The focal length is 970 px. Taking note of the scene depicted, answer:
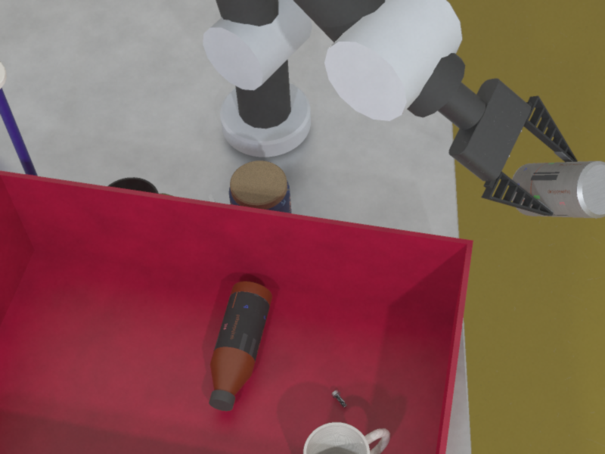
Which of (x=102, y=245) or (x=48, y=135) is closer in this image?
(x=102, y=245)

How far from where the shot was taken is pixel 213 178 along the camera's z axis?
1.423 meters

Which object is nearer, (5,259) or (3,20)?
(5,259)

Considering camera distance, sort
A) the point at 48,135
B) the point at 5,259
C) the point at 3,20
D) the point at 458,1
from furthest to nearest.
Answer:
the point at 458,1, the point at 3,20, the point at 48,135, the point at 5,259

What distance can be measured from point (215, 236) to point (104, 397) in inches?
9.68

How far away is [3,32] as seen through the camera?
1623 mm

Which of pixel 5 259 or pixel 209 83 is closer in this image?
pixel 5 259

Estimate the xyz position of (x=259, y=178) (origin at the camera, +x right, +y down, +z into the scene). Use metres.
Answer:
(-0.057, -0.063, 1.258)

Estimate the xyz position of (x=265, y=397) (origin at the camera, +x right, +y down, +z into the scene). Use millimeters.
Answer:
(-46, 213, 1210)

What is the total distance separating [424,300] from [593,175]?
0.897ft

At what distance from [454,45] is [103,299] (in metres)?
0.583

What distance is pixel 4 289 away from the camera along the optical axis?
4.197 ft

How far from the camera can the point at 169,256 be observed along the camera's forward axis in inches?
50.93

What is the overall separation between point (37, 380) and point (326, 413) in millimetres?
372

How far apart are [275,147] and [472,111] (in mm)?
417

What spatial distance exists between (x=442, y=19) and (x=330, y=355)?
1.497ft

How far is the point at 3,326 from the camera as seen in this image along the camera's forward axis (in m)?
1.284

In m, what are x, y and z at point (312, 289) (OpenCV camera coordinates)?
(0.014, 0.083, 1.286)

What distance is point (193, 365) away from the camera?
48.83 inches

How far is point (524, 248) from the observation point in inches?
84.87

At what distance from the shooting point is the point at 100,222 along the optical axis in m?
1.262

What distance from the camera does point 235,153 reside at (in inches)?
57.06

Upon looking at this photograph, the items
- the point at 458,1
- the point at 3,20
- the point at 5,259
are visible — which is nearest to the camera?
the point at 5,259
